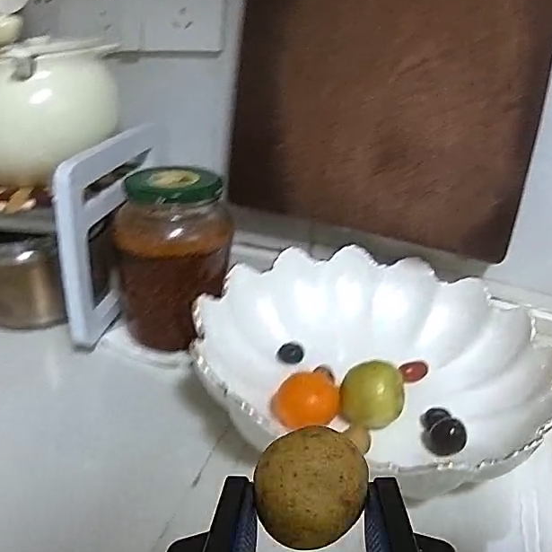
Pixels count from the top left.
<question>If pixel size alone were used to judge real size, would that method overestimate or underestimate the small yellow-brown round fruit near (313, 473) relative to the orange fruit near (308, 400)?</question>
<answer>Overestimate</answer>
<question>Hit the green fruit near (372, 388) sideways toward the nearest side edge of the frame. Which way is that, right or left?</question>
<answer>Right</answer>
